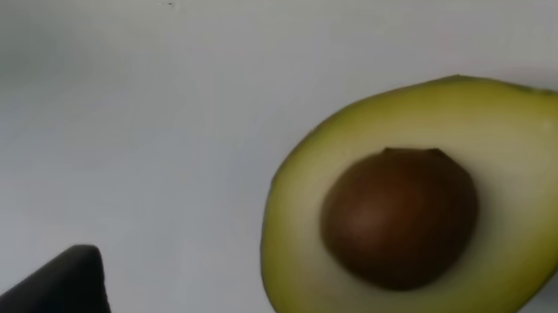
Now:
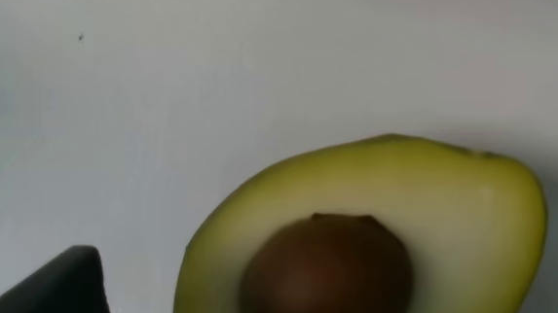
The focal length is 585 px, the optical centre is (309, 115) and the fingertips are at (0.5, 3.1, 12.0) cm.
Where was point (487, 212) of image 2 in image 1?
[547, 143]
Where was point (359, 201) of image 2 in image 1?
[427, 136]
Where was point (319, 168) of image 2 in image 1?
[390, 108]
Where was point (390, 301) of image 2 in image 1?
[458, 223]
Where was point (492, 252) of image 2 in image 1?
[551, 179]
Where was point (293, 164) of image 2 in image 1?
[366, 104]
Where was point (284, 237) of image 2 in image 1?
[360, 168]
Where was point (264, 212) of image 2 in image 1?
[340, 148]
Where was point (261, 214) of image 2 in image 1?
[337, 150]
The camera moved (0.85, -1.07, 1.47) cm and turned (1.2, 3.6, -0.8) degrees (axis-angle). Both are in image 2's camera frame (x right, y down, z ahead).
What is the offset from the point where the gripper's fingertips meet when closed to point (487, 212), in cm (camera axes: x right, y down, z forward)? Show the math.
Same point in image 1: (547, 143)
Lens distortion: small
Without the rotation = (547, 143) rotated by (-1.2, -3.6, 0.8) degrees = (505, 158)
Disparity in y = 158 - 212 = -54 px
Pixels from centre = 158 - 115 = 43 px
Depth = (focal length × move down - pixels from centre × move ahead) / disparity = (585 × (-1.07) - 43 × 1.47) / (-54) = (-625.95 - 63.21) / (-54) = -689.16 / (-54) = 12.8 cm
Right of the camera = (x - centre x) × depth / focal length = (487 - 309) × 12.8 / 585 = 3.9 cm
Down from the camera = (y - centre y) × depth / focal length = (212 - 115) × 12.8 / 585 = 2.1 cm
From the fingertips = (right, down, depth) - fingertips = (3.9, 2.1, 12.8) - (0.5, 3.1, 12.0) = (3.4, -1.0, 0.8) cm
Would the fingertips close on that exact spot? maybe
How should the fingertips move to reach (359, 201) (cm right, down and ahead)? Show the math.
Same point in image 1: (427, 136)
Lens distortion: small
Without the rotation = (427, 136) rotated by (-1.2, -3.6, 0.8) degrees = (389, 149)
Disparity in y = 149 - 201 = -52 px
Pixels from centre = 149 - 115 = 34 px
Depth = (focal length × move down - pixels from centre × move ahead) / disparity = (585 × (-1.07) - 34 × 1.47) / (-52) = (-625.95 - 49.98) / (-52) = -675.93 / (-52) = 13.0 cm
Right of the camera = (x - centre x) × depth / focal length = (359 - 309) × 13.0 / 585 = 1.1 cm
Down from the camera = (y - centre y) × depth / focal length = (201 - 115) × 13.0 / 585 = 1.9 cm
From the fingertips = (right, down, depth) - fingertips = (1.1, 1.9, 13.0) - (0.5, 3.1, 12.0) = (0.6, -1.2, 1.0) cm
Would the fingertips close on that exact spot? maybe
